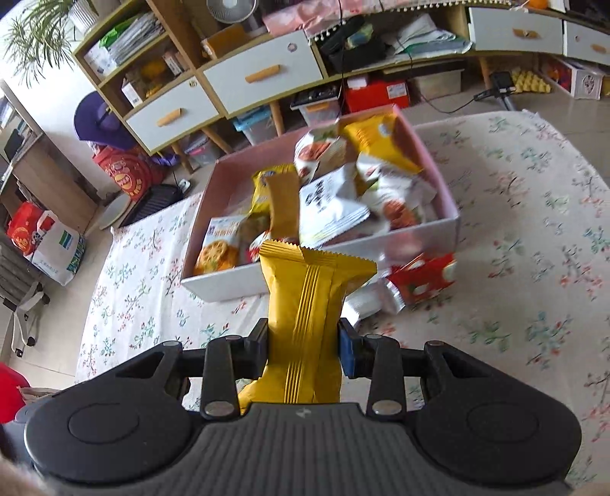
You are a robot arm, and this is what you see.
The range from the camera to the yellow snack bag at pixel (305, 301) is 13 cm.
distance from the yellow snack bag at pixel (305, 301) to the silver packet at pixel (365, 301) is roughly 9 cm
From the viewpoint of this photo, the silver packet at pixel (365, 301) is 21 cm away.
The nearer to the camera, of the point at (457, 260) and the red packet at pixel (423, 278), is the red packet at pixel (423, 278).
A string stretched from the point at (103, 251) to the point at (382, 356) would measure 148 cm.
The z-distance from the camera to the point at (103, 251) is 117 cm.
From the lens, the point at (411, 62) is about 71 cm away.
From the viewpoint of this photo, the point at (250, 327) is 26 cm away.
